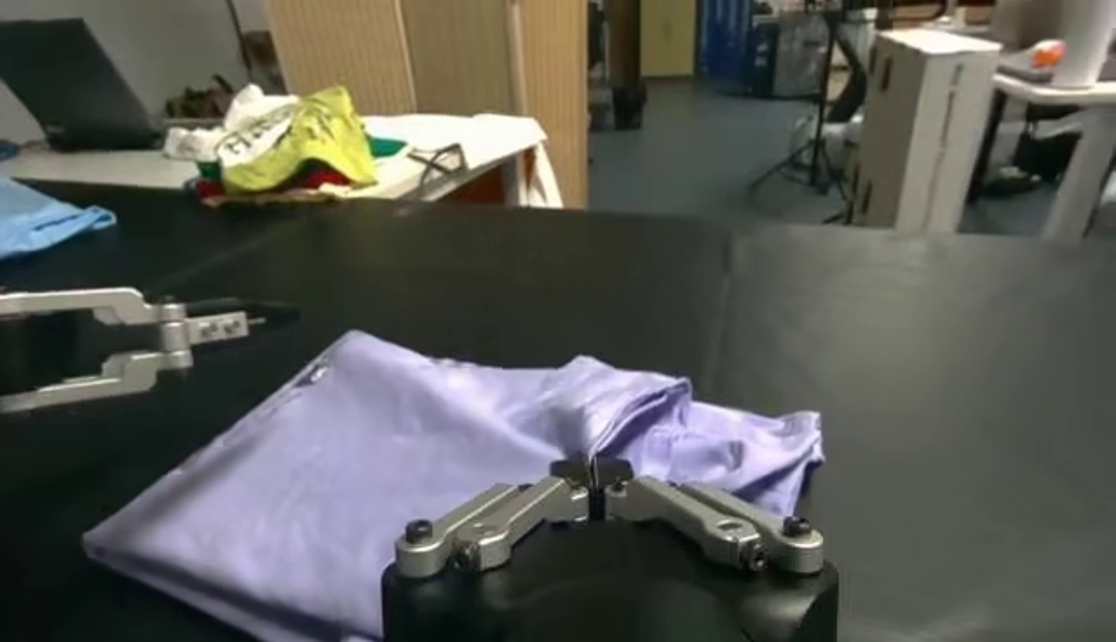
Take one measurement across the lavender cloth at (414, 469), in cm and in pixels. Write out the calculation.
True size: about 27.7 cm
Endpoints: (107, 563), (689, 387)
Size in pixels = sqrt((689 - 107)^2 + (563 - 387)^2) = 608 px
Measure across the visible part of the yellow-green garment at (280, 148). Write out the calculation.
True size: about 20.1 cm
Endpoints: (220, 160), (364, 133)
Size in pixels = sqrt((364 - 220)^2 + (160 - 133)^2) = 147 px
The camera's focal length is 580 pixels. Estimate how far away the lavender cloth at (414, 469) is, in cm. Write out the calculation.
Distance from the camera = focal length * true size / size in pixels = 580 * 27.7 / 608 = 26.4 cm
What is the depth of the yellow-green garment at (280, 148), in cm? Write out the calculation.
Distance from the camera = focal length * true size / size in pixels = 580 * 20.1 / 147 = 79.3 cm
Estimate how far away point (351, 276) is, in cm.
55.5
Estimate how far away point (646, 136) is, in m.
4.55
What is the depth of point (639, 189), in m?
3.39
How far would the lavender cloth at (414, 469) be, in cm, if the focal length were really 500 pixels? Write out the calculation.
Distance from the camera = focal length * true size / size in pixels = 500 * 27.7 / 608 = 22.8 cm
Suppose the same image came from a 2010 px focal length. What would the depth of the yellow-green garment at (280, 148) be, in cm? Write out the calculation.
Distance from the camera = focal length * true size / size in pixels = 2010 * 20.1 / 147 = 274.8 cm
